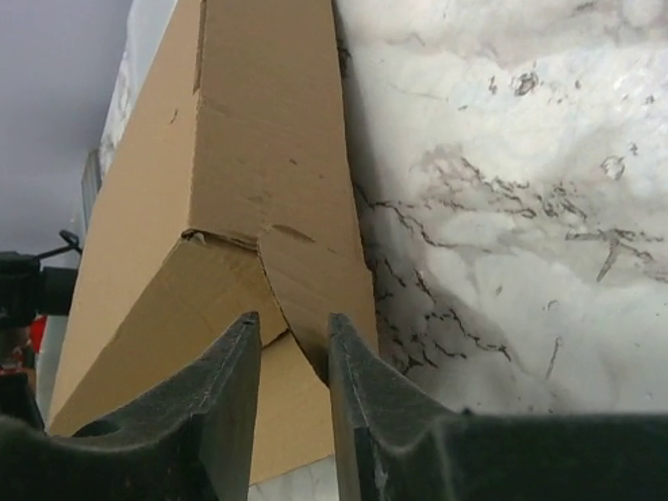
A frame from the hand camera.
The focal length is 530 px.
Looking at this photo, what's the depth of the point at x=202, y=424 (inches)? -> 3.0 in.
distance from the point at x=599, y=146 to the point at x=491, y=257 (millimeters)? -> 44 mm.
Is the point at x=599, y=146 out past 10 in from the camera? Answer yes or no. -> No.
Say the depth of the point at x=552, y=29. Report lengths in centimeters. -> 16.0 cm.
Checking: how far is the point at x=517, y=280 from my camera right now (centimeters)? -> 16.0 cm.
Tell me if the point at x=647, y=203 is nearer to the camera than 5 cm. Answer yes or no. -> No.
